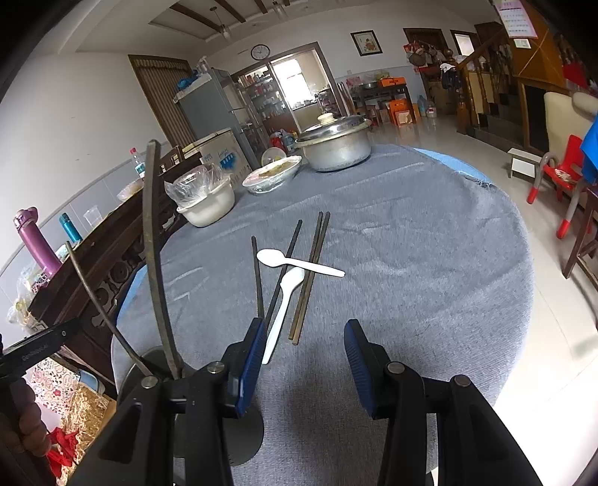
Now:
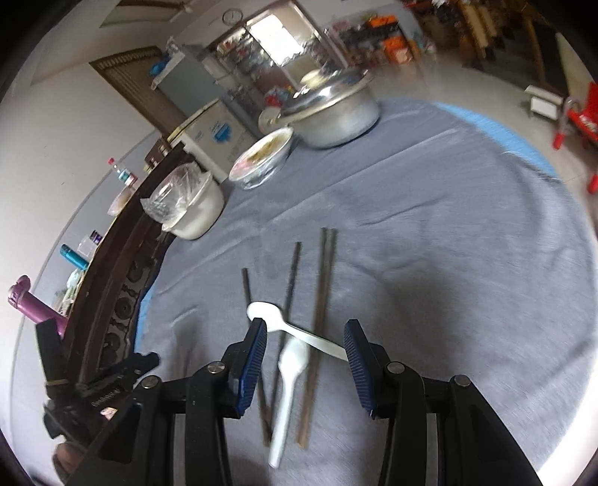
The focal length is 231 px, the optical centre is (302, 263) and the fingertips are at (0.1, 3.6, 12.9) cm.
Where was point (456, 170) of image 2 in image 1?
[418, 183]
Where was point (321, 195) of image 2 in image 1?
[320, 196]
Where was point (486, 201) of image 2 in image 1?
[436, 197]
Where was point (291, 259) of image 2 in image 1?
[294, 229]
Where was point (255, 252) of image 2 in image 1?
[263, 229]
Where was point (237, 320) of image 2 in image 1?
[244, 268]
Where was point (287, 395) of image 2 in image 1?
[284, 305]
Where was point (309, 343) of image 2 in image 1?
[305, 267]
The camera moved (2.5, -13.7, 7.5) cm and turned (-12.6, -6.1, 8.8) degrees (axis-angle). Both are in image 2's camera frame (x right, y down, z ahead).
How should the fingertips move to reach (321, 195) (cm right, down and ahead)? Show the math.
Same point in image 1: (320, 196)
Lens distortion: small
With the camera's turn undone = (320, 196) rotated by (12.6, 6.1, -8.8) degrees = (332, 131)
Disparity in y = 131 - 195 = -64 px
Pixels from centre = 131 - 263 = -132 px
Depth = (focal length * move down - pixels from centre * move ahead) / disparity = (231 * (-13.7) - (-132) * 7.5) / (-64) = (-3164.7 - (-990)) / (-64) = -2174.7 / (-64) = 34.0 cm
Right of the camera ~ 2.8 cm
Down from the camera ~ -10.4 cm
Offset = (right, down, depth) - fingertips = (2.8, -10.4, 34.0) - (0.1, 3.6, 12.9) = (2.7, -14.0, 21.1) cm
Between the fingers? no
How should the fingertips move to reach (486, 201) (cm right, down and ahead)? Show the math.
Same point in image 1: (436, 197)
Lens distortion: too large to triangulate
Estimated depth ~ 18.0 cm
Right of the camera ~ 19.5 cm
Down from the camera ~ -6.7 cm
Offset = (right, down, depth) - fingertips = (19.5, -6.7, 18.0) - (0.1, 3.6, 12.9) = (19.4, -10.3, 5.1) cm
Between the fingers? no
